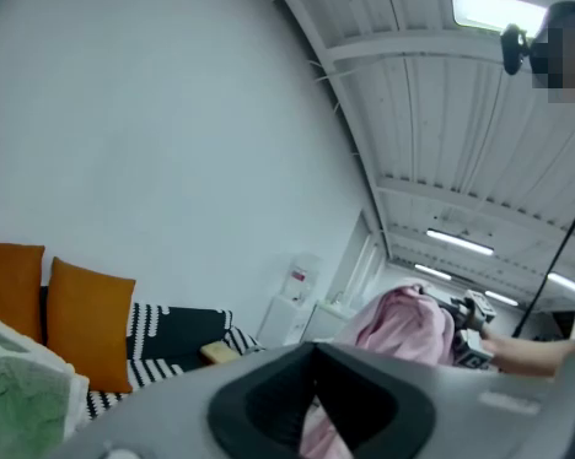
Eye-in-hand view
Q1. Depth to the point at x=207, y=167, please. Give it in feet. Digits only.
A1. 4.0

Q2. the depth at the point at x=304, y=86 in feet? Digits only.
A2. 5.7

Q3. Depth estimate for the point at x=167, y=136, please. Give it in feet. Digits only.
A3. 3.3

